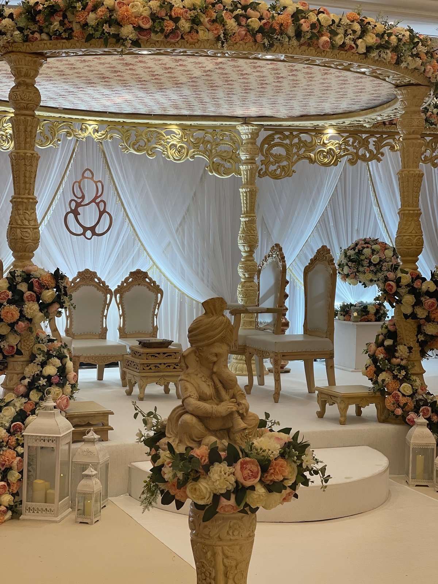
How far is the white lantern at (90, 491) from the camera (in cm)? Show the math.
Edge pixels: (89, 464), (87, 523)
Physical size ≈ 34.9 cm
Apparent size = sqrt((89 - 87)^2 + (523 - 464)^2) = 59 px
Focal length ≈ 1080 px
Depth = focal length * physical size / apparent size = 1080 * 34.9 / 59 = 638.8 cm
